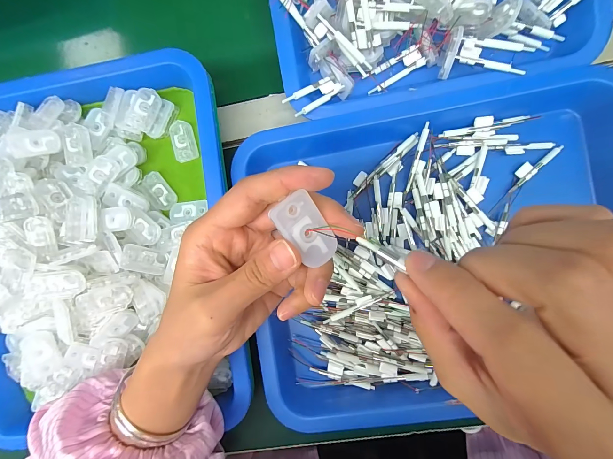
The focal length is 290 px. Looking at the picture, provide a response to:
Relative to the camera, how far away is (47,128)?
261mm

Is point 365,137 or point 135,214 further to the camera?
point 365,137

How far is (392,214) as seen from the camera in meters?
0.268

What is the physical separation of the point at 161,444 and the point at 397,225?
9.72 inches

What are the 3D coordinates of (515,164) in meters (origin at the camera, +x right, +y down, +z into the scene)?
(0.186, -0.058, 0.260)

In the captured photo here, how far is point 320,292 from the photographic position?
14.7 centimetres

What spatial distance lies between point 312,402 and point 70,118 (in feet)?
1.128

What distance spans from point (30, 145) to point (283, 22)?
0.242 m

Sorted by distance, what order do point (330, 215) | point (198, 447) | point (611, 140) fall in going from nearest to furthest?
point (330, 215)
point (198, 447)
point (611, 140)

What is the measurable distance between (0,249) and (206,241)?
22.2cm

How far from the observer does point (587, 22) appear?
232mm

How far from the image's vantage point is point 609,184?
9.65 inches

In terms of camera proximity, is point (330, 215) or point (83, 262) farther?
point (83, 262)

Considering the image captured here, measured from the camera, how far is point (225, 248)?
0.153 metres

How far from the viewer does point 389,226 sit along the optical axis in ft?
0.879

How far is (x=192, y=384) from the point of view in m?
0.189

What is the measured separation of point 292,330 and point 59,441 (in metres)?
0.175

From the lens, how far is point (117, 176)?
26.3cm

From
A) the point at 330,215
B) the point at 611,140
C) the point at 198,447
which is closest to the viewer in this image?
the point at 330,215

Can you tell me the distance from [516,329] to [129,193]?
29.0cm

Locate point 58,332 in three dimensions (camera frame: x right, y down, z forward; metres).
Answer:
(-0.206, 0.086, 0.243)

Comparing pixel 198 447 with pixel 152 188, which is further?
pixel 152 188

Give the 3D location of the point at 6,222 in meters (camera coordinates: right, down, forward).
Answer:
(-0.255, -0.006, 0.249)
